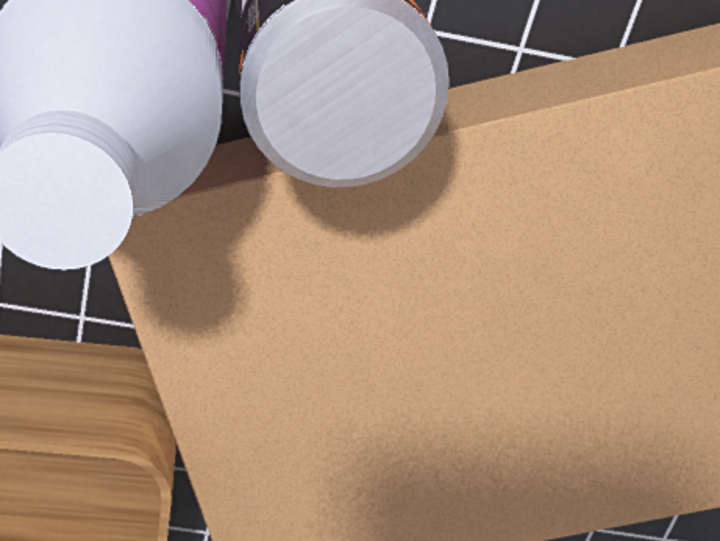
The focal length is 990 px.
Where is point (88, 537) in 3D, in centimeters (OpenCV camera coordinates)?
(-13.5, 13.2, 47.9)

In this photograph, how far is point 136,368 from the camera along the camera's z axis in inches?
16.54

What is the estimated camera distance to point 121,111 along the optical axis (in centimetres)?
20.9

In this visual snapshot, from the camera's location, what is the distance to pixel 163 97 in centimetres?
22.1

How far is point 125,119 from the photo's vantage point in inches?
8.23

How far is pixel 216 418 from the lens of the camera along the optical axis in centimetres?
40.3

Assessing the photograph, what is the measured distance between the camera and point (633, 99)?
1.166 feet

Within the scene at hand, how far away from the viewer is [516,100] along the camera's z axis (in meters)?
0.366

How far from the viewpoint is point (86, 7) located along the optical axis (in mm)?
221

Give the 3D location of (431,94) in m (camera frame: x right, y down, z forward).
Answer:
(0.018, -0.044, 0.250)
